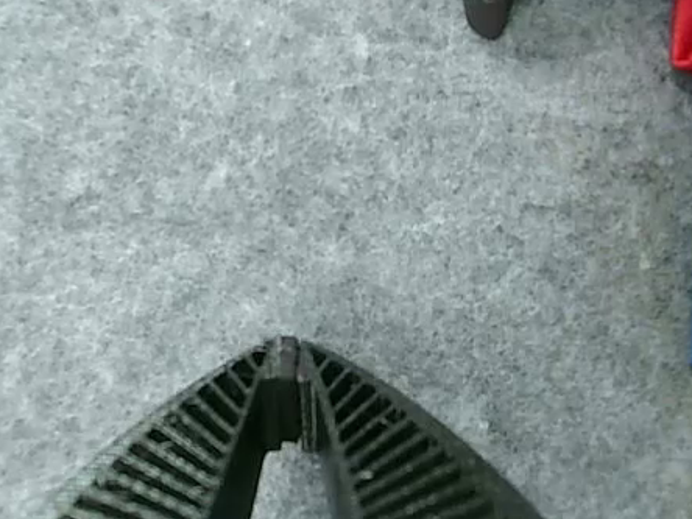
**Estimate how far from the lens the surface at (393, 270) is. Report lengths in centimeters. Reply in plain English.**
The estimated depth of the surface at (393, 270) from the camera is 13.8 centimeters.

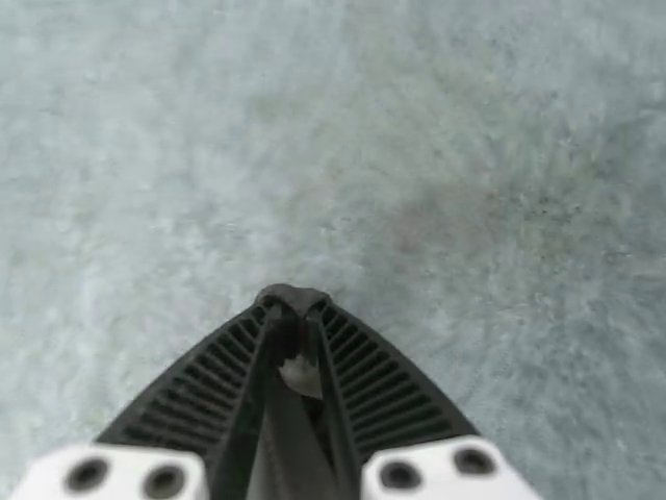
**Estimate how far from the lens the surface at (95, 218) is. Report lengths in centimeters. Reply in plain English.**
The estimated depth of the surface at (95, 218) from the camera is 20.5 centimeters.

